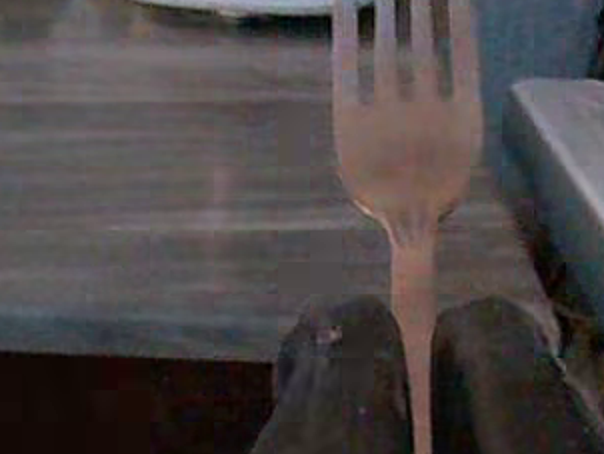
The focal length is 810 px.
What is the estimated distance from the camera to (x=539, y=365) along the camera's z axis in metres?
0.076

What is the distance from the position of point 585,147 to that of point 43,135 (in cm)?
27.2

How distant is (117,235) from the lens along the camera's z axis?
0.300 metres

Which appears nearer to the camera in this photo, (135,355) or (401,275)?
(401,275)

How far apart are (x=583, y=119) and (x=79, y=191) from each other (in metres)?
0.295

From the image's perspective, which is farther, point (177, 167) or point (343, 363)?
point (177, 167)

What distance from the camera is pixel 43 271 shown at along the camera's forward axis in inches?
10.78

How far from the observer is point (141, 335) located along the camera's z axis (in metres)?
0.245

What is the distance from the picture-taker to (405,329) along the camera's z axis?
4.18 inches

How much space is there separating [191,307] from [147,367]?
25 mm

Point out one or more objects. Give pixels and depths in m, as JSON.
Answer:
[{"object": "silver fork", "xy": [403, 147], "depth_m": 0.126}]

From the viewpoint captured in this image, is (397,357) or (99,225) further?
(99,225)

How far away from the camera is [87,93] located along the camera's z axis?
1.534 ft

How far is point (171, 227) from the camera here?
310 millimetres

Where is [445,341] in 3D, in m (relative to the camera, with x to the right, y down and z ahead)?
(0.016, 0.012, 0.087)

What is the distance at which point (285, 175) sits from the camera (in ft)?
1.208

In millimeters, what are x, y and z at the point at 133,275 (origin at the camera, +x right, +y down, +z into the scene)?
(-57, 17, 274)

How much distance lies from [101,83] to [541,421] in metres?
0.455
